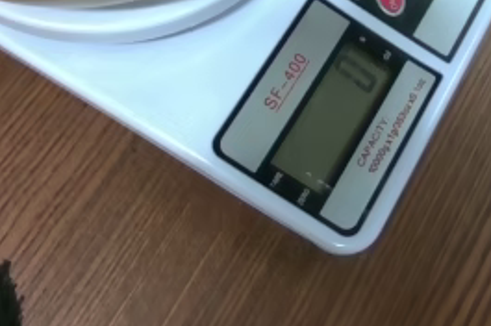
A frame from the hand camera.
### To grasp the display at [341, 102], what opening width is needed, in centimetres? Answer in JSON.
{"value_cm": 2.0}

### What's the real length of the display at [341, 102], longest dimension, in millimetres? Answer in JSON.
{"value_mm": 51}

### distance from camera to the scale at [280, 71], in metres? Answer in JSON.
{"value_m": 0.207}

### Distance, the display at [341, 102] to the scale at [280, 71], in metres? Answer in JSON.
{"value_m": 0.024}

